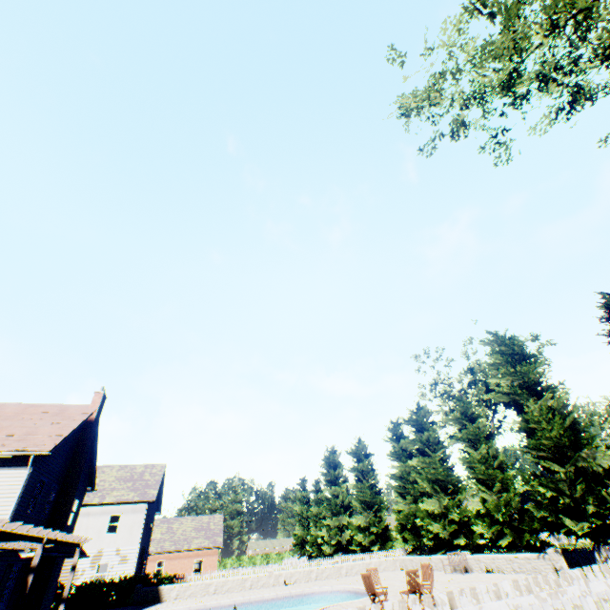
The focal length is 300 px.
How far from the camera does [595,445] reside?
16734 mm

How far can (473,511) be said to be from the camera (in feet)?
68.2

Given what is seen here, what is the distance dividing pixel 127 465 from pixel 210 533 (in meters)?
21.0

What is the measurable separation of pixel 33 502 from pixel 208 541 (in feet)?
126

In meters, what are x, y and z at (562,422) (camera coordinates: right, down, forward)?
(15.69, 7.16, 18.56)

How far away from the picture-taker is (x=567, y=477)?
16.1 metres

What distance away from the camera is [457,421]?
2414 centimetres

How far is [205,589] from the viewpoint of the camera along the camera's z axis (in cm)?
2130

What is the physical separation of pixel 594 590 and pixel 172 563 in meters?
53.8

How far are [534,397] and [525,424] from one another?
2092mm

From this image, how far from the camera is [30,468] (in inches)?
590

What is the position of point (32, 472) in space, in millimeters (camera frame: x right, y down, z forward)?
(-13473, 8282, 15102)

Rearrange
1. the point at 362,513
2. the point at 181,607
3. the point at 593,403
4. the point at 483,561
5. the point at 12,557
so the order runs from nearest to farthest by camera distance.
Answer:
the point at 12,557 < the point at 181,607 < the point at 483,561 < the point at 362,513 < the point at 593,403

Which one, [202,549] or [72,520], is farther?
[202,549]

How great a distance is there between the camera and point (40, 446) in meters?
15.8

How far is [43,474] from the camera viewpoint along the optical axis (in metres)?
16.2

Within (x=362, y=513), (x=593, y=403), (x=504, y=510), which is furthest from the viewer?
(x=593, y=403)

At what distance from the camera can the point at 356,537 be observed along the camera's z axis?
31078 mm

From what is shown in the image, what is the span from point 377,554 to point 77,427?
2767cm

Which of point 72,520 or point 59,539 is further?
point 72,520

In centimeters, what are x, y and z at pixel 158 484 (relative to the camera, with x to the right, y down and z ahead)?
(-1560, 1916, 3253)

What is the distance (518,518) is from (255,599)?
17.6 metres

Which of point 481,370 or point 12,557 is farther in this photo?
point 481,370
